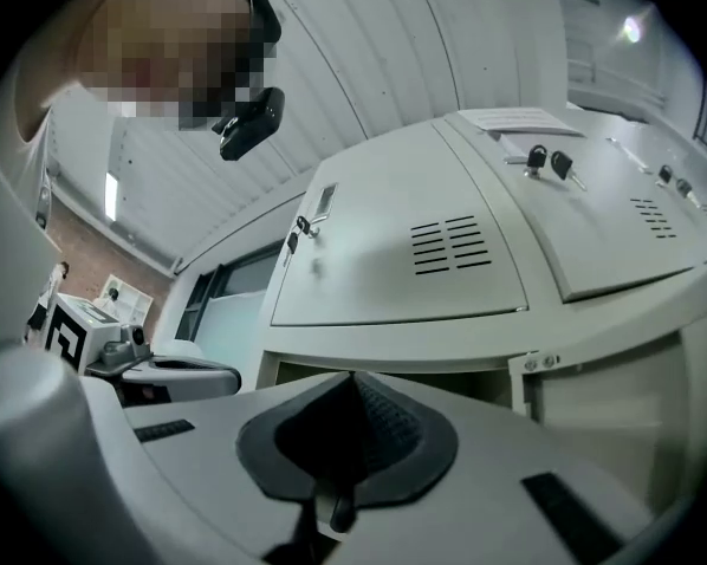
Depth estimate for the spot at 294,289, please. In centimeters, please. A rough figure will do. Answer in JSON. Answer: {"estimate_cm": 22}
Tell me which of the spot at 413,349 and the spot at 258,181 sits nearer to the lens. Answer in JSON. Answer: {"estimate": "spot at 413,349"}
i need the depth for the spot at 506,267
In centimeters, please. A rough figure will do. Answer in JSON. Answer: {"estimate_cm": 12}
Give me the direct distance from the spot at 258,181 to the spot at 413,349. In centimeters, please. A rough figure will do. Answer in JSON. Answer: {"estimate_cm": 196}
